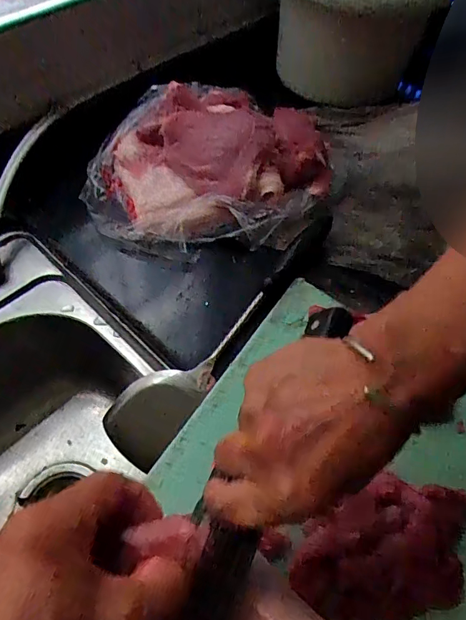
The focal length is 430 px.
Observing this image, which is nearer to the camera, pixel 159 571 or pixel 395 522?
pixel 159 571

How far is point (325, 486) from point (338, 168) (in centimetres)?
45.9

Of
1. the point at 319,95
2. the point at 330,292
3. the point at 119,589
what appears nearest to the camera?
the point at 119,589

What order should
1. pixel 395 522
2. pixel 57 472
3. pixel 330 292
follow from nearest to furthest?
1. pixel 395 522
2. pixel 330 292
3. pixel 57 472

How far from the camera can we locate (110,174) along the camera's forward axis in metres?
0.496

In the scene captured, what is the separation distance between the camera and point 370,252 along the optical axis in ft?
1.560

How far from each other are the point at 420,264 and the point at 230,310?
0.210 meters

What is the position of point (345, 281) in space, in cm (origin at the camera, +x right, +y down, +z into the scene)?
(11.7, -3.0, 44.7)

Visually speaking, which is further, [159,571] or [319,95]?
[319,95]

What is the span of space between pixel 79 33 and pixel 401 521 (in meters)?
0.843

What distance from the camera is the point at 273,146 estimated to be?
47.9 cm

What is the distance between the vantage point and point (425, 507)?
0.316 meters

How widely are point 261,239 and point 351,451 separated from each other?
0.296 meters

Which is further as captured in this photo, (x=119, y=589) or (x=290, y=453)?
(x=290, y=453)

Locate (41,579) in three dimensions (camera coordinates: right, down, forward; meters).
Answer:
(-0.069, 0.097, 0.154)

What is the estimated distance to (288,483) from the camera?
20.5 cm

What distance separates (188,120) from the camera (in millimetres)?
480

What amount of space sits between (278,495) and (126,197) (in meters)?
0.370

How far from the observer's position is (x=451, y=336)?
208 millimetres

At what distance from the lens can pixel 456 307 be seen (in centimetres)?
21.1

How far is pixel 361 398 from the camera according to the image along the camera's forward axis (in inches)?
8.31

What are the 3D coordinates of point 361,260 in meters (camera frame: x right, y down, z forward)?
(0.141, -0.055, 0.471)

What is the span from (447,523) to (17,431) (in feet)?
1.655
